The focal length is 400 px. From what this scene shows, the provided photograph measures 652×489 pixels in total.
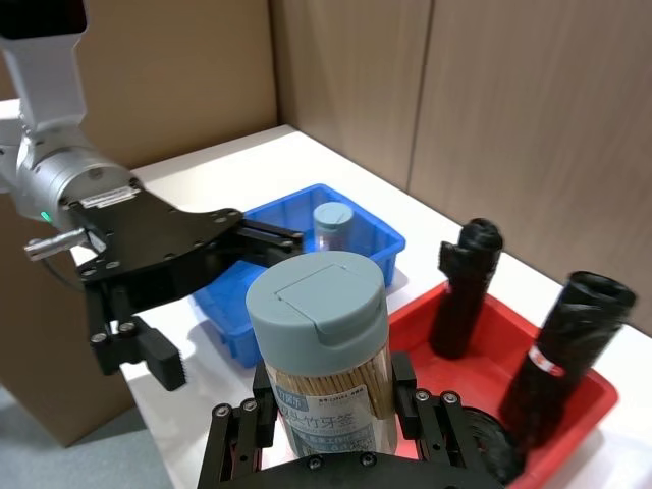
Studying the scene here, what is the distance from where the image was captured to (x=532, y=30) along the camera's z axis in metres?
0.43

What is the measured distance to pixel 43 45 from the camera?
203mm

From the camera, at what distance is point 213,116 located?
0.82 metres

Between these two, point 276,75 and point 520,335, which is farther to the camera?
point 276,75

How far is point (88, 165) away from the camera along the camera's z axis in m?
0.24

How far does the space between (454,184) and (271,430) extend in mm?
539

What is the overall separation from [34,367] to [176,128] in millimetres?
579

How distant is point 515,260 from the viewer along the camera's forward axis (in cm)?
56.9

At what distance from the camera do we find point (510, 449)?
20.2 centimetres

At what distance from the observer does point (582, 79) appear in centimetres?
41.6

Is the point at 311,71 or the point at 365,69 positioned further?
the point at 311,71

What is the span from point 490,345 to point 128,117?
0.70m

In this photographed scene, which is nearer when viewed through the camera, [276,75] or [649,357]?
[649,357]

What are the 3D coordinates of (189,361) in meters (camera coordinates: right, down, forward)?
(-0.146, 0.126, 0.436)

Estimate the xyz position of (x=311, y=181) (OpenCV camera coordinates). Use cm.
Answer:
(-2.3, -11.5, 73.0)

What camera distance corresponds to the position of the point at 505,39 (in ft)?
1.51

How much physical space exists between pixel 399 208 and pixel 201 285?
504 millimetres
